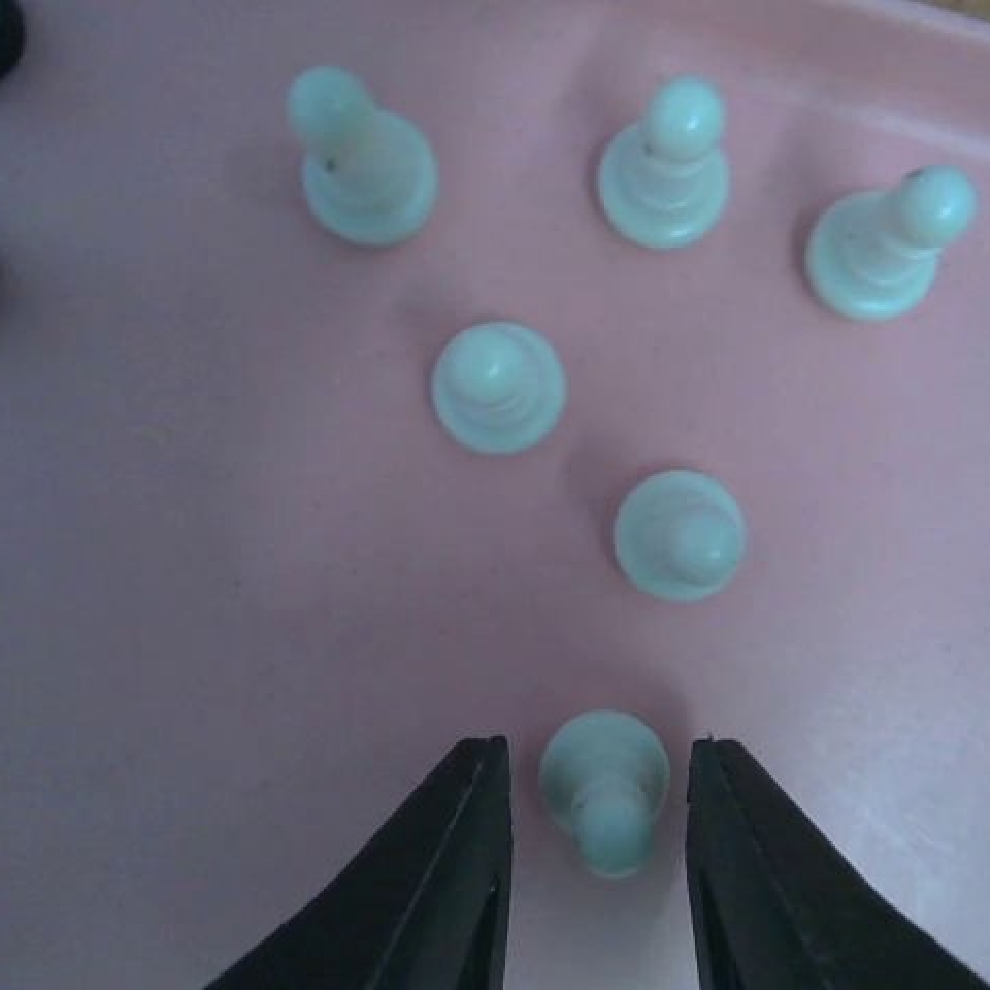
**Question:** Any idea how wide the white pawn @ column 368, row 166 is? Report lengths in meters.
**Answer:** approximately 0.015 m

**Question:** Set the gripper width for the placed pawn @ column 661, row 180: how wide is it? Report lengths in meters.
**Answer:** approximately 0.015 m

